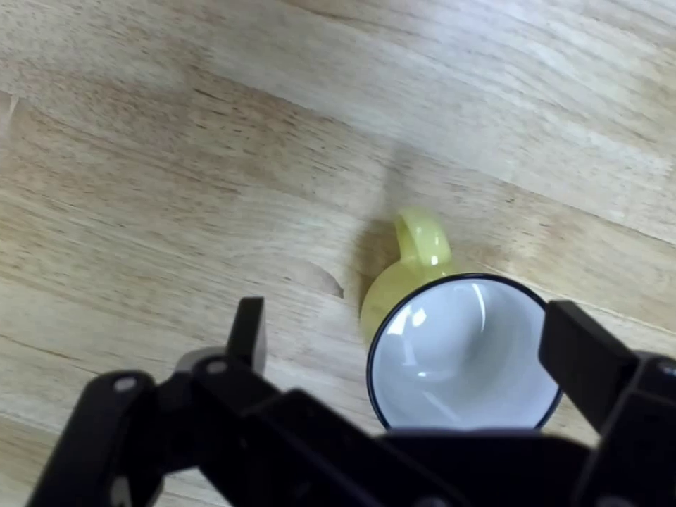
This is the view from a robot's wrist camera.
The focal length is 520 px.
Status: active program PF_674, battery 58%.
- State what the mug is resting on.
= The mug is on a wooden surface.
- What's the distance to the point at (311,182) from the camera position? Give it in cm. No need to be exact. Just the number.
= 31
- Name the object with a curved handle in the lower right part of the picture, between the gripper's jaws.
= It is a mug.
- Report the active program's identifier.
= PF_674
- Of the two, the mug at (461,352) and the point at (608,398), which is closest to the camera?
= point at (608,398)
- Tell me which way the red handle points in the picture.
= The handle is yellow, not red; it points up.
